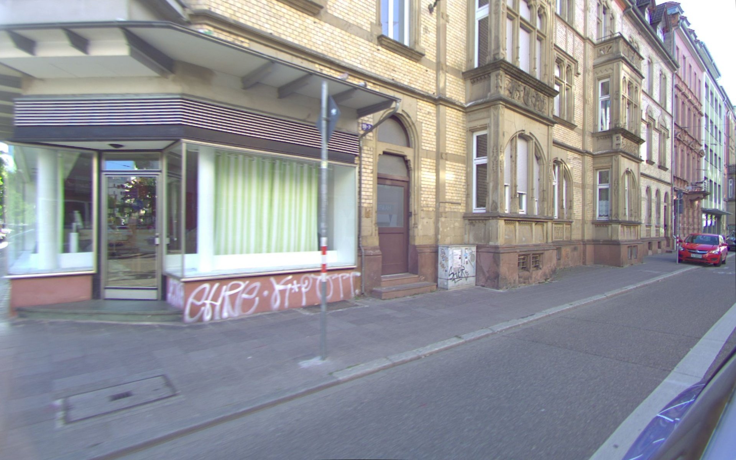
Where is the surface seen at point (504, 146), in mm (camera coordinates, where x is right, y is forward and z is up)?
(3541, 9532, 1910)

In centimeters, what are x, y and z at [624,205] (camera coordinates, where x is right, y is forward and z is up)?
(1092, 1592, 81)

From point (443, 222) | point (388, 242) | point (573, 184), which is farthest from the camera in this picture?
point (573, 184)

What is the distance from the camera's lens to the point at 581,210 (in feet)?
51.3

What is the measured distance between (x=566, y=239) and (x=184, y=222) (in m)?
13.8

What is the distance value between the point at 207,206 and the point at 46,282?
278 cm

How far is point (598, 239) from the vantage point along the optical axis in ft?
52.9

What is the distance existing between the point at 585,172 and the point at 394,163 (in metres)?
10.3

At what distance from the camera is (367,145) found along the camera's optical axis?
8062 millimetres

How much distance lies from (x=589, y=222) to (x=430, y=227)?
10.2 metres

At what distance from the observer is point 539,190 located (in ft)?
37.4

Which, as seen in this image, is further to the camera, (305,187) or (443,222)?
(443,222)

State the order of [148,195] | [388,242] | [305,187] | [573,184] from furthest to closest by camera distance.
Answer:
[573,184] → [148,195] → [388,242] → [305,187]

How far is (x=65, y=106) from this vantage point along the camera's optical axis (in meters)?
5.76

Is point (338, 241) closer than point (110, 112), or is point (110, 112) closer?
point (110, 112)

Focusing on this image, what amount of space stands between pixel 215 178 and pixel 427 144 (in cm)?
509

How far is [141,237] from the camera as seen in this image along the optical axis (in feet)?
39.7

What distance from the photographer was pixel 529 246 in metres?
10.2

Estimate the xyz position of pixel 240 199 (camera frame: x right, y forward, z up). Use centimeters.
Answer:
(-219, 682, 46)

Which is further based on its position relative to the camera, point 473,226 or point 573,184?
point 573,184

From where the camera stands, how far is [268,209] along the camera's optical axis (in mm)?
7198

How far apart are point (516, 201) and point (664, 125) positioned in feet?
71.1

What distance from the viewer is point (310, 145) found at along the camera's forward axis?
7.02 metres
